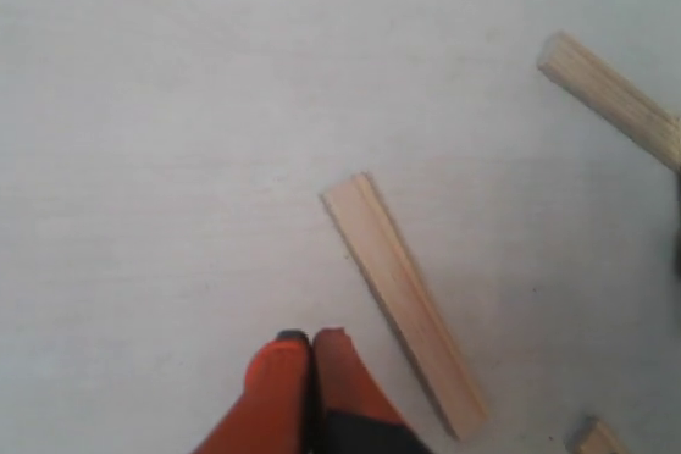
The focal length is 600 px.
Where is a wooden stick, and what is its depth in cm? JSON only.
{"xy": [353, 203], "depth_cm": 22.5}
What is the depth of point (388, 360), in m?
0.228
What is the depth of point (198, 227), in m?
0.206
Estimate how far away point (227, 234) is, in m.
0.210
